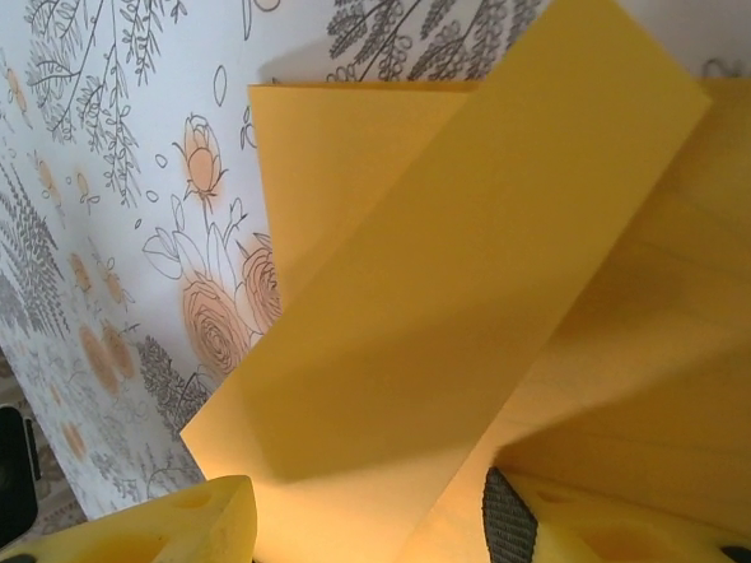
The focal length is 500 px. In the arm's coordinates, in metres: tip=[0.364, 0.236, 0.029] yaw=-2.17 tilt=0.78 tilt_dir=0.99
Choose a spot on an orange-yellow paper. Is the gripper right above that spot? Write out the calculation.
Orange-yellow paper: at (351, 414)
Going straight down, the gripper lands at: (374, 494)
Error right in the picture ~ -0.001 m
Error up in the picture ~ 0.021 m
Picture right, in the arm's axes = (cos(yaw), sin(yaw)) = (cos(-2.17), sin(-2.17)) = (-0.564, -0.826)
Picture up, in the arm's axes = (-sin(yaw), cos(yaw)) = (0.826, -0.564)
Move = error right * picture right + error up * picture up = -0.001 * (-0.564, -0.826) + 0.021 * (0.826, -0.564) = (0.018, -0.011) m
Goal = tip + move = (0.364, 0.236) + (0.018, -0.011) = (0.382, 0.225) m
Length of the move = sqrt(0.018**2 + (-0.011)**2) = 0.021 m
Lined up (within 0.02 m)? 0.021 >= 0.02, so no
